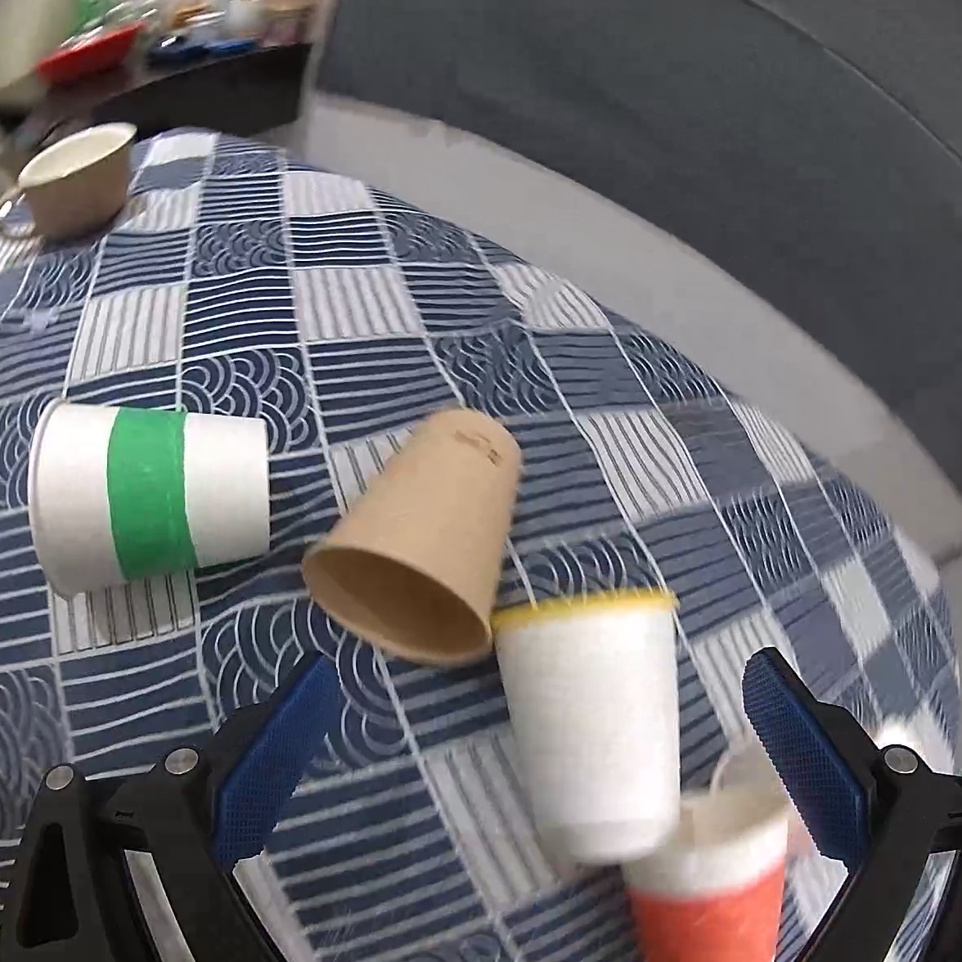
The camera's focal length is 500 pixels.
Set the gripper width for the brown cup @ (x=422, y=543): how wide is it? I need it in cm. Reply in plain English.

A grasp on the brown cup @ (x=422, y=543) requires a jaw opening of about 5.9 centimetres.

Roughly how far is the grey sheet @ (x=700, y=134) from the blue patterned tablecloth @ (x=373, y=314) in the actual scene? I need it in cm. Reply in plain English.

From the grey sheet @ (x=700, y=134) to the blue patterned tablecloth @ (x=373, y=314) it is 40.2 centimetres.

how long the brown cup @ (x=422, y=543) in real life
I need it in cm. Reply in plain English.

The estimate for the length of the brown cup @ (x=422, y=543) is 9.6 centimetres.

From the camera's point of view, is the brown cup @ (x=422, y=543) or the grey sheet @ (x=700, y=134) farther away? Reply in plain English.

Of the grey sheet @ (x=700, y=134) and the brown cup @ (x=422, y=543), the camera is farther from the grey sheet.

